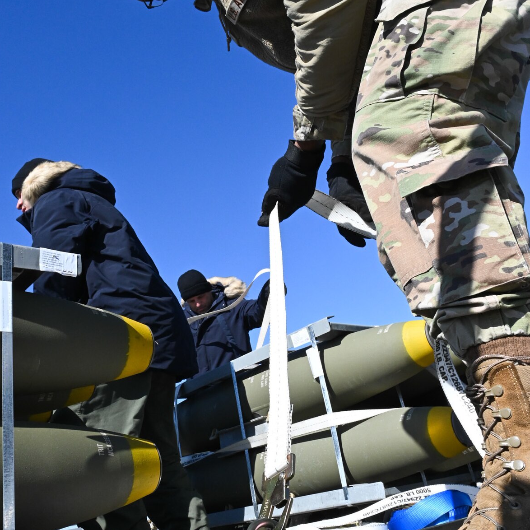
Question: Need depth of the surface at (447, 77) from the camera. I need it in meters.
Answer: It's roughly 1.67 m from the lens.

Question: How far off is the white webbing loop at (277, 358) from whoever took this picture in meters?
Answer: About 1.72 m from the camera.

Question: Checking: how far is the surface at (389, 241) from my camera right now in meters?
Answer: 1.68 m from the camera.

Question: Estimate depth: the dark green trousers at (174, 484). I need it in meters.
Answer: Looks like 3.08 m.

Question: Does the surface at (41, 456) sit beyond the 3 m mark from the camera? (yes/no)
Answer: No

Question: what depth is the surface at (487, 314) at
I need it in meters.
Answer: The depth is 1.54 m.

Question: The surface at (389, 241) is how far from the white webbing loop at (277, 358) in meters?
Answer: 0.28 m or so.

